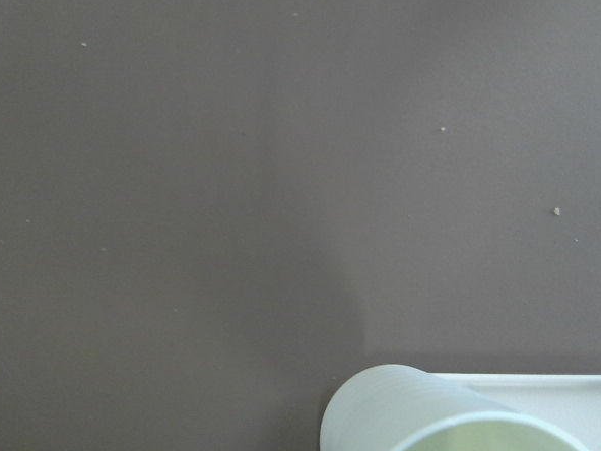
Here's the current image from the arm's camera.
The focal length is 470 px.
the point at (93, 54) camera range (centimeters) ... 26.4
range the point at (114, 176) to the point at (360, 443) (centimeters) ... 18.3
camera depth of the point at (360, 443) (centimeters) ... 18.3
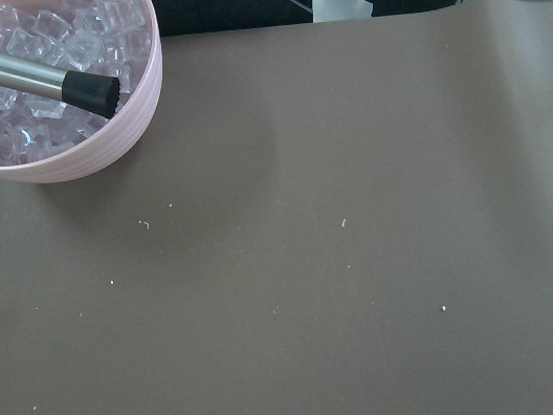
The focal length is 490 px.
the point at (313, 166) camera range (centimeters) ... 42.0
range the point at (313, 166) to the point at (430, 102) (centimeters) ... 11.9
camera depth of the point at (175, 89) (centimeters) ... 45.9
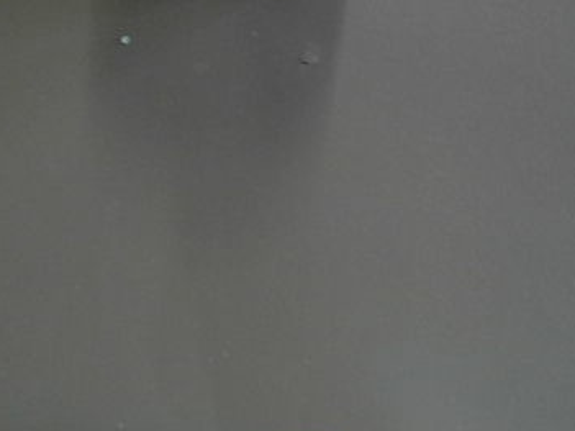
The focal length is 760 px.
the point at (285, 154) camera range (centimeters) ... 23.4
range the point at (348, 313) to the point at (282, 208) (centimeters) ... 3.8
camera depth of the point at (302, 418) (centimeters) ... 23.4
